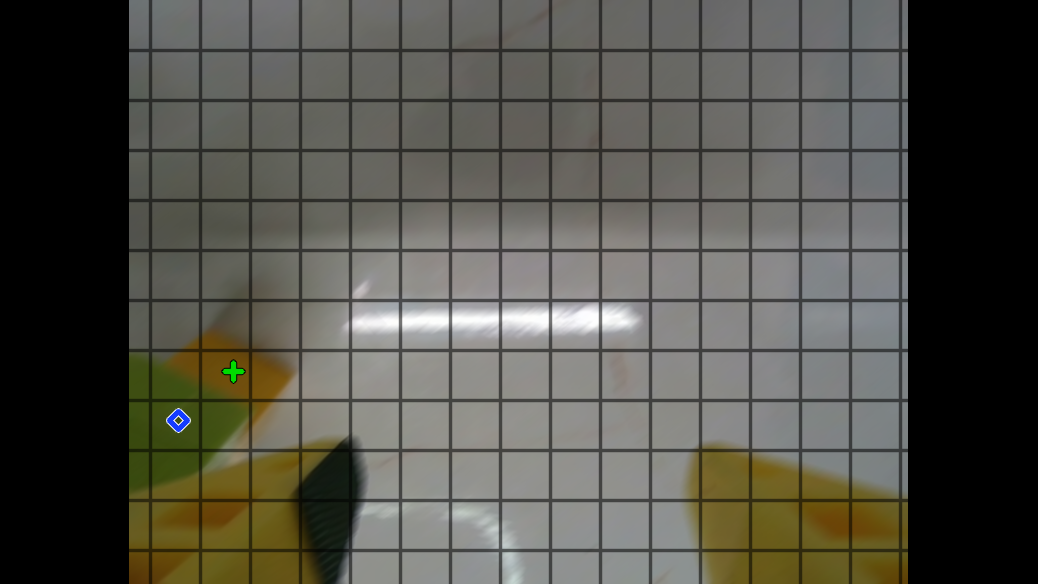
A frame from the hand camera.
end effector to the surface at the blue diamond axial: 1in
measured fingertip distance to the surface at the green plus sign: 4in
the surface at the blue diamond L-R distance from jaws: Left by 4in
